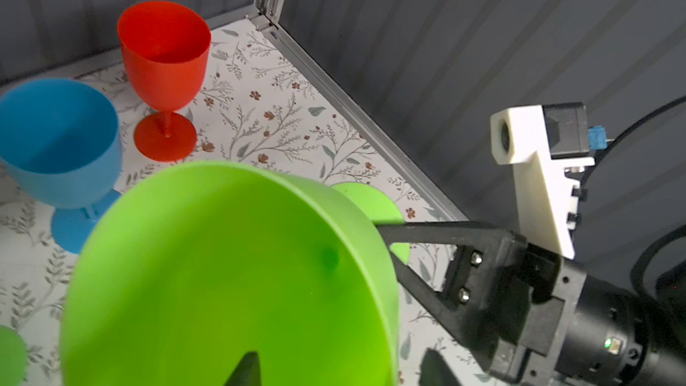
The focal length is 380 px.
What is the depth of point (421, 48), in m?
0.578
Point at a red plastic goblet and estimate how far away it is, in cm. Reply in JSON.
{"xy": [164, 35], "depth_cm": 40.7}
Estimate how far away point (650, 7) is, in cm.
38.6
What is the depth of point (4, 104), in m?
0.278
